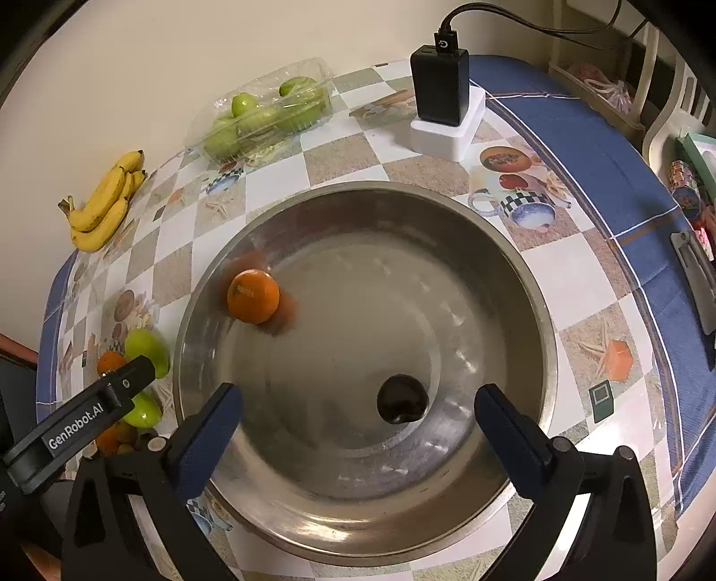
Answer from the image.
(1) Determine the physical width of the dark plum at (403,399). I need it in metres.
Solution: 0.027
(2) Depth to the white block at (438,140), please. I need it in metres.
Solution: 0.194
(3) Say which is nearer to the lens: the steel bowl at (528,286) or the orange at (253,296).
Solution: steel bowl
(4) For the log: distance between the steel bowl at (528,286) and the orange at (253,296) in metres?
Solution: 0.163
